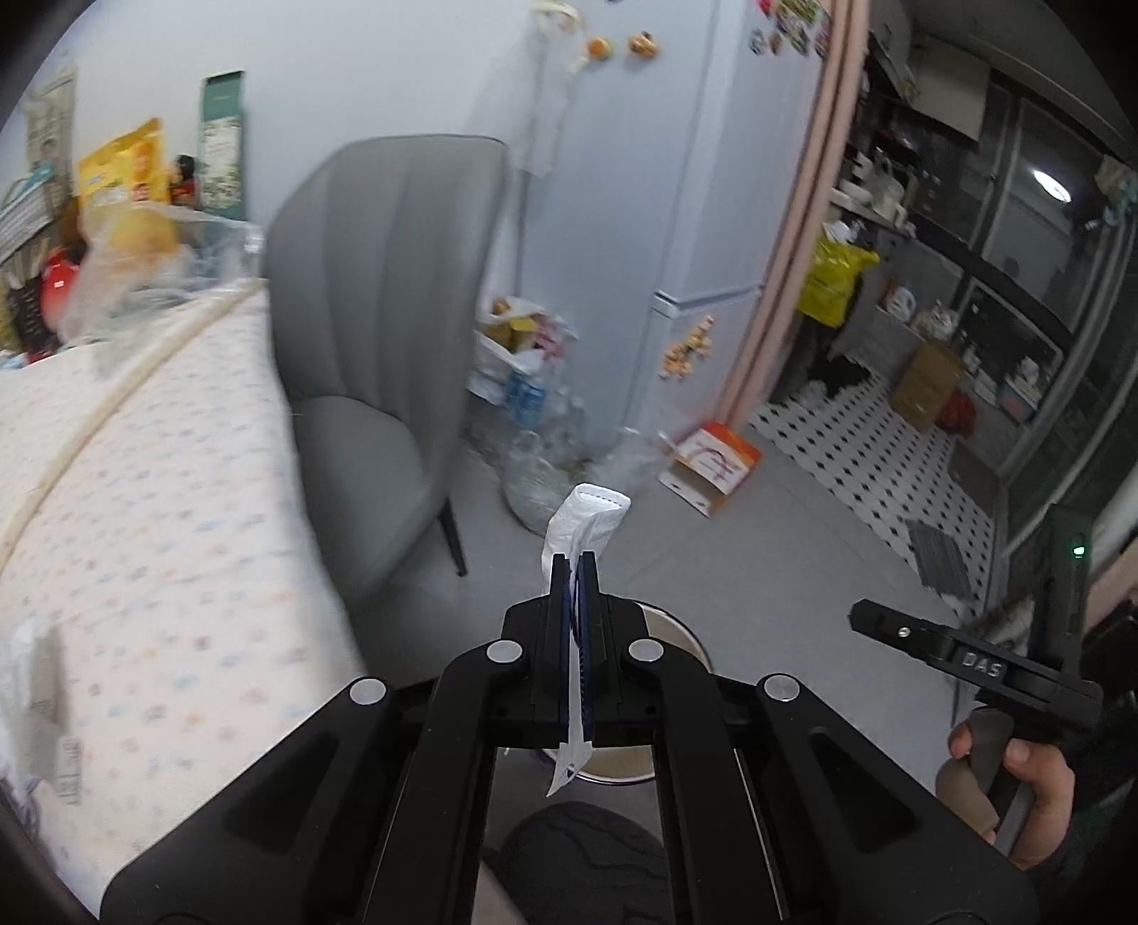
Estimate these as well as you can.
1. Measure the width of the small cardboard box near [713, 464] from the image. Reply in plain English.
About 206 millimeters.
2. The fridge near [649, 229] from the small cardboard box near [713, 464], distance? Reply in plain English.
Looks like 681 millimeters.
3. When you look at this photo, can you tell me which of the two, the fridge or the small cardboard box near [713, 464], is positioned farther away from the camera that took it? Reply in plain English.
I'd go with the small cardboard box.
